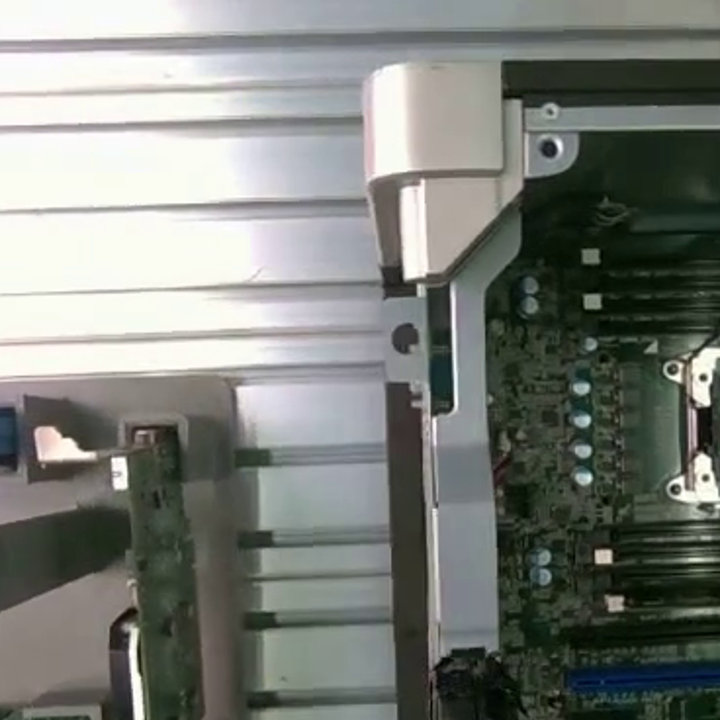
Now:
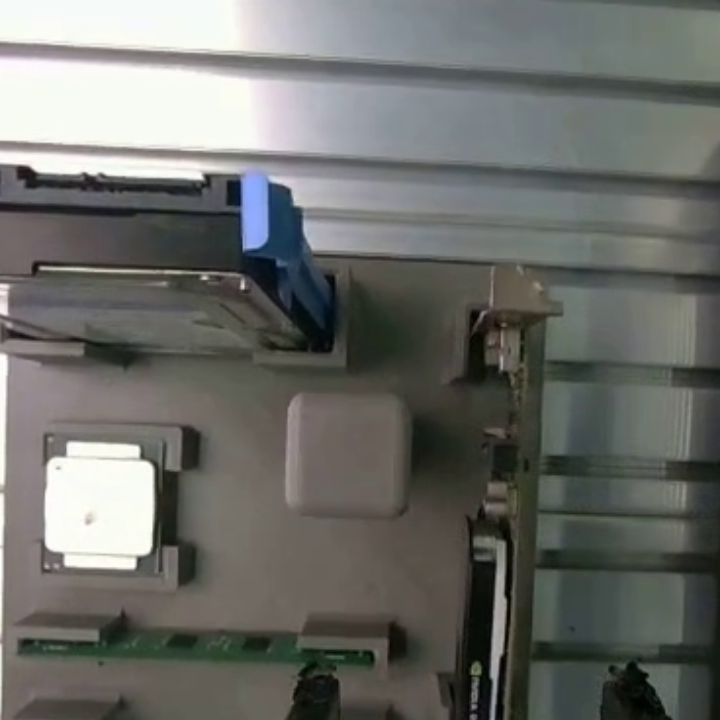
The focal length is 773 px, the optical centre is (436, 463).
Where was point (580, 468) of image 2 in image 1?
[289, 540]
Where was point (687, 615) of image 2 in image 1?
[388, 662]
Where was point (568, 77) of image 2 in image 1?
[242, 203]
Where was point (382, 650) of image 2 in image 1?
[97, 714]
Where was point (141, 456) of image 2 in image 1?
out of view
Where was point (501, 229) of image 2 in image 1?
[195, 340]
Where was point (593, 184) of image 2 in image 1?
[272, 294]
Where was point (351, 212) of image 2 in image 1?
[64, 336]
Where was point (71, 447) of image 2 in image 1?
out of view
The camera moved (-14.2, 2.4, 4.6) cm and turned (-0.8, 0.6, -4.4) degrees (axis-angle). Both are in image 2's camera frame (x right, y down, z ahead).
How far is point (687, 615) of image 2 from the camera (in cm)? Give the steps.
Same point in image 1: (388, 662)
Lens distortion: small
With the camera's turn undone = (388, 662) rotated by (0.8, -0.6, 4.4) degrees = (365, 646)
Parallax in x = 365 - 687 = -322 px
Pixels from centre = 365 - 436 = -71 px
Depth = (focal length × move right - pixels from centre × move ahead) / parallax = (773 × (-14.2) - (-71) × 4.6) / (-322) = (-10976.6 - (-326.6)) / (-322) = -10650 / (-322) = 33.1 cm
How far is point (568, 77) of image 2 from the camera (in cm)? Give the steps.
Same point in image 1: (242, 203)
Lens distortion: small
With the camera's turn undone = (242, 203) rotated by (0.8, -0.6, 4.4) degrees = (254, 176)
Parallax in x = 254 - 568 = -314 px
Pixels from centre = 254 - 436 = -182 px
Depth = (focal length × move right - pixels from centre × move ahead) / parallax = (773 × (-14.2) - (-182) × 4.6) / (-314) = (-10976.6 - (-837.2)) / (-314) = -10139.4 / (-314) = 32.3 cm
